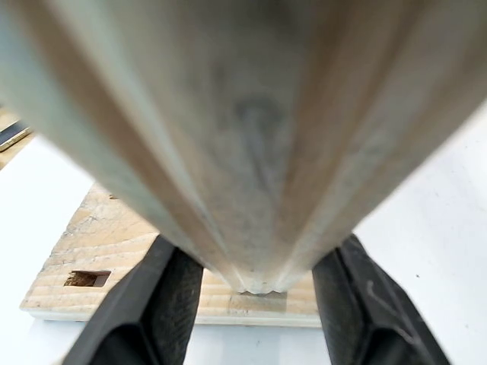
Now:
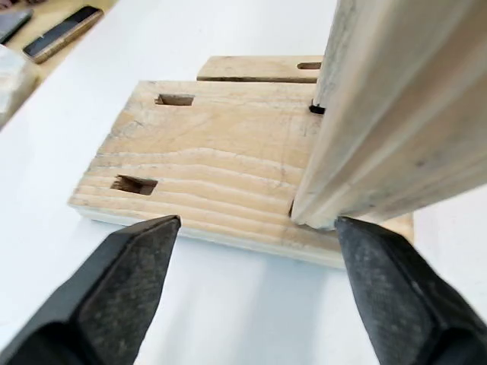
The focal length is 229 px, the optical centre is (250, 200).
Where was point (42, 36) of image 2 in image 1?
out of view
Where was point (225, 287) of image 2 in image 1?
hidden
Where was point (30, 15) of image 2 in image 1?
out of view
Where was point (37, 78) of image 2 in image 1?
out of view
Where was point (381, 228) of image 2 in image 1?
on the gripper
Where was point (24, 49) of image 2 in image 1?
out of view
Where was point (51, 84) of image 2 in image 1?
out of view
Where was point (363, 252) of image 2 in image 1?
on the gripper
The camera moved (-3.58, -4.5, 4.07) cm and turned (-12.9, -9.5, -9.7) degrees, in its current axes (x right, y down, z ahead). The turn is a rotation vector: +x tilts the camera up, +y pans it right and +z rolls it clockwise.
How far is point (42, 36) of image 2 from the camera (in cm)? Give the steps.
In image 1: out of view, so can't triangulate
Estimated depth ≈ 39.6 cm
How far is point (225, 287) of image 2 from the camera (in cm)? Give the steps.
In image 1: hidden, so can't triangulate
Estimated depth ≈ 15.1 cm
